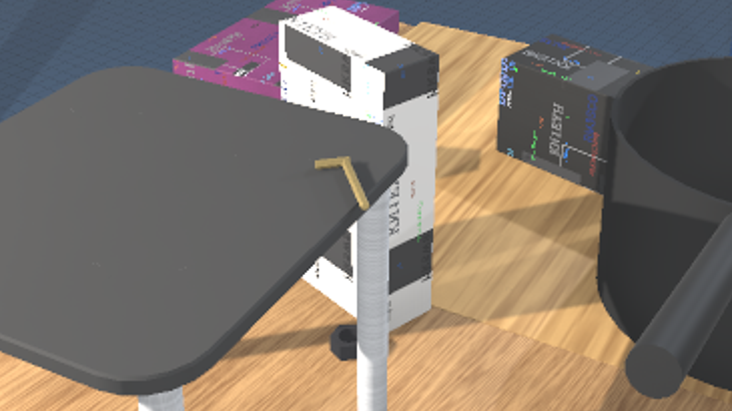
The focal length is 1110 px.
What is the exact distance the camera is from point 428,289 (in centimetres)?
65.6

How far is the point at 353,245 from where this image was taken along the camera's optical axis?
0.63 m

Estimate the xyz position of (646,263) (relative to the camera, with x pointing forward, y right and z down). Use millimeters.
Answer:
(607, 154, 32)

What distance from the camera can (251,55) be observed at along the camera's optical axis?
82.5cm

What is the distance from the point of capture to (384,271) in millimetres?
509

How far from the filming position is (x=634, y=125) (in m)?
0.69

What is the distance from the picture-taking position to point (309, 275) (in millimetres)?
685

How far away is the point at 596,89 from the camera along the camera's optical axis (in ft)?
2.46

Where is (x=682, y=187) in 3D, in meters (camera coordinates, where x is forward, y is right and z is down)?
(0.564, 0.163, -0.009)

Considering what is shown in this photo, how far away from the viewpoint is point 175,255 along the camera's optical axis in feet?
1.34

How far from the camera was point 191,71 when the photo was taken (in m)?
0.81

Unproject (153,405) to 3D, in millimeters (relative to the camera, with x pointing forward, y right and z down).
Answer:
(368, -69, 65)
